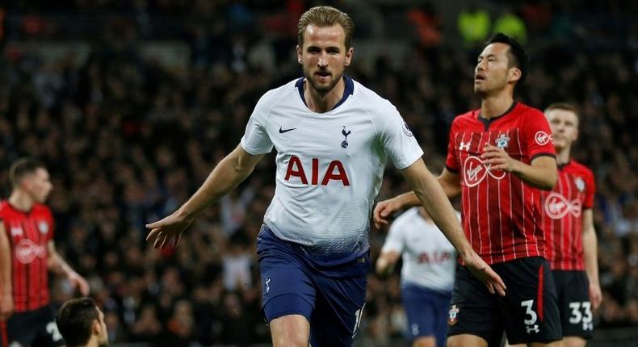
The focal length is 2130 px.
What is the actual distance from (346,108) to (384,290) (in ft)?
61.0

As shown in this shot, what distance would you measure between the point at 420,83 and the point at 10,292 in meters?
21.8

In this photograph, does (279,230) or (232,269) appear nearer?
(279,230)

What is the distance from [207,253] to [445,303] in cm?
778

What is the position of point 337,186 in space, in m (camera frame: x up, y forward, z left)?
(-0.08, 12.73, -0.11)

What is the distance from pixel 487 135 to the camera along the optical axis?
48.1ft

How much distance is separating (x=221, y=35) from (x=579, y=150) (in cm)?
708

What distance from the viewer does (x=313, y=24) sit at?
1245 cm

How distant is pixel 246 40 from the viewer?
40.1 m

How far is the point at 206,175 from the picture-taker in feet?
112

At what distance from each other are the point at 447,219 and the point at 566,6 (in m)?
36.1

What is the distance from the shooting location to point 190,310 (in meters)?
28.8

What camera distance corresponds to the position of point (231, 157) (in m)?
13.4

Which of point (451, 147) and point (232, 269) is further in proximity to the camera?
point (232, 269)

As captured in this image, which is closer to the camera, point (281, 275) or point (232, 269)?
point (281, 275)

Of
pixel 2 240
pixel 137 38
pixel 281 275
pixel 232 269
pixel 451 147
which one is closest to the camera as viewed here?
pixel 281 275

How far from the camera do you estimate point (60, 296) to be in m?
28.5

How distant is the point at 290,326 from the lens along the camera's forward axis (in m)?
12.2

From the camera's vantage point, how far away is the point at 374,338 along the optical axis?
29.7 m

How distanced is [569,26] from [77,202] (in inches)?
714

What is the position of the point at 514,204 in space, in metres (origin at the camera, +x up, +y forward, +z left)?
(-0.21, 14.48, -1.33)

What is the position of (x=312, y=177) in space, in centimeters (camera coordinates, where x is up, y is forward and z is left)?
(-3, 1270, 4)

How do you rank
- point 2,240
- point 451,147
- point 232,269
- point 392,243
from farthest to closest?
point 232,269, point 392,243, point 2,240, point 451,147
